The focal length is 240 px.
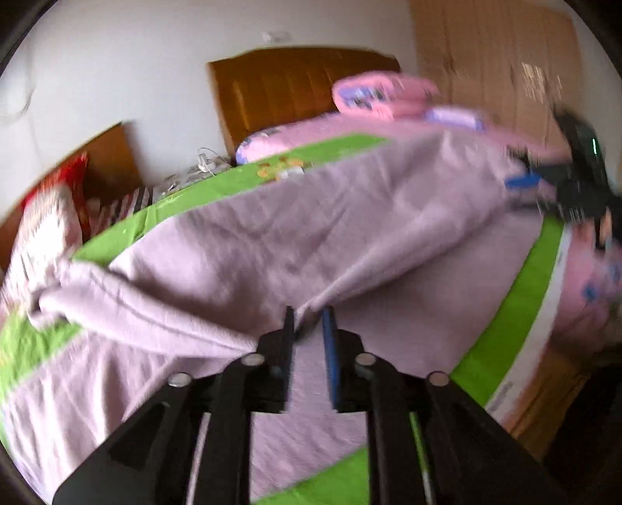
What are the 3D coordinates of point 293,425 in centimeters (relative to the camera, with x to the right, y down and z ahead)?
(-1.1, 11.3, 13.1)

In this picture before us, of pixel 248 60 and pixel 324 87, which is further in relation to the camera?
pixel 324 87

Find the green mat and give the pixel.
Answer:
[525, 294]

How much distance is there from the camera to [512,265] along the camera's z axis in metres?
0.201

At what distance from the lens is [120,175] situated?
1.080 m

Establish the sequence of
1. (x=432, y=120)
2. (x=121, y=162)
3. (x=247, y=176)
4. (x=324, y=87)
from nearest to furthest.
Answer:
1. (x=247, y=176)
2. (x=121, y=162)
3. (x=432, y=120)
4. (x=324, y=87)

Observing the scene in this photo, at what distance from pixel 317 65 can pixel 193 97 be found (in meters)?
0.889

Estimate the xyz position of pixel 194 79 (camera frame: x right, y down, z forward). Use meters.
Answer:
(-0.713, -1.108, 1.068)

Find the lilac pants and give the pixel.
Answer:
(272, 233)

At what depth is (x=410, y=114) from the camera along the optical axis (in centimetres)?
122.1

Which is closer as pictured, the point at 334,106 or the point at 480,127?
the point at 480,127

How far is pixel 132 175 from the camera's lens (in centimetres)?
113.9

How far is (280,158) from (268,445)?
1.861 feet

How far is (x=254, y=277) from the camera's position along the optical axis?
0.669ft

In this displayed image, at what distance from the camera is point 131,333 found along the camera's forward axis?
0.171 m

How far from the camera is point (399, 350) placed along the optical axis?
162 millimetres

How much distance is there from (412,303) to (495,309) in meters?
0.088

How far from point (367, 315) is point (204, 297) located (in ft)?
0.446

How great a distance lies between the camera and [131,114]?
3.137 feet
